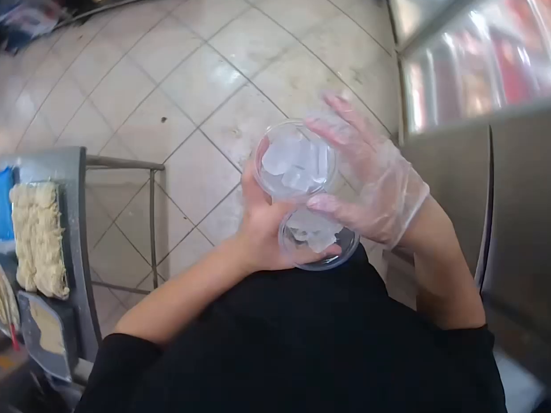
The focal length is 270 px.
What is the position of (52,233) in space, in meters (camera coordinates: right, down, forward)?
(-0.692, 0.083, 0.638)

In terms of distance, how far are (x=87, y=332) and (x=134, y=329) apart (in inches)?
25.26

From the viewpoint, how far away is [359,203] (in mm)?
257

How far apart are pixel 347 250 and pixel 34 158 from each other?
241.2 cm

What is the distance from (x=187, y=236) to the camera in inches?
61.69

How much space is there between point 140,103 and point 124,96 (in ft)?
0.456

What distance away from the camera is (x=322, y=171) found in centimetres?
28.7

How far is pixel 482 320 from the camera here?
284 millimetres

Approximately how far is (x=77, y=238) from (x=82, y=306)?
0.793ft

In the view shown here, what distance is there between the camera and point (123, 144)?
1.496m

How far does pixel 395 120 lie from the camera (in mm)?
1449

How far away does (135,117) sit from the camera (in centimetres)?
148.9

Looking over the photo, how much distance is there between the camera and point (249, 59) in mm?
1440

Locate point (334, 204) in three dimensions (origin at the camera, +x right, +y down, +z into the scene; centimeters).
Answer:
(5.9, -0.2, 26.6)

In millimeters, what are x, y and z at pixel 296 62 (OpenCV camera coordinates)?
(133, -849, 1442)

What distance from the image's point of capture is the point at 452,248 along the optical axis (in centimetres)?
25.3
